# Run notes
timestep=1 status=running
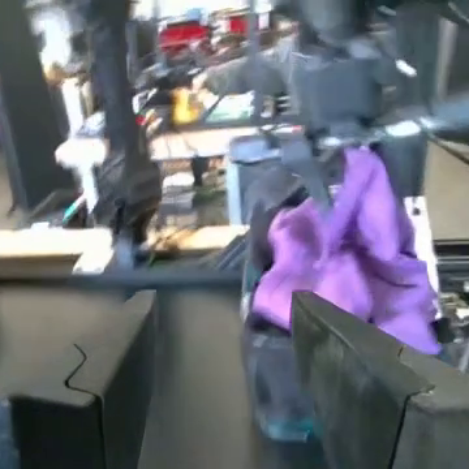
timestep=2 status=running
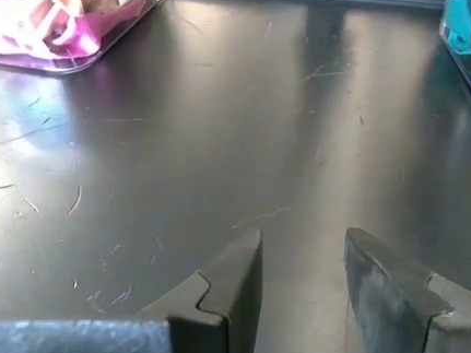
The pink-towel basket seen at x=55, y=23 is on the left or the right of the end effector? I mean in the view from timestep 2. left
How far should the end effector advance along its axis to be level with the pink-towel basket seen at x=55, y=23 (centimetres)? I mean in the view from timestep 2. 26.4 centimetres
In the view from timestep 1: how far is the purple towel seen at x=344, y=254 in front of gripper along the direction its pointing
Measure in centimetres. 18.8 centimetres
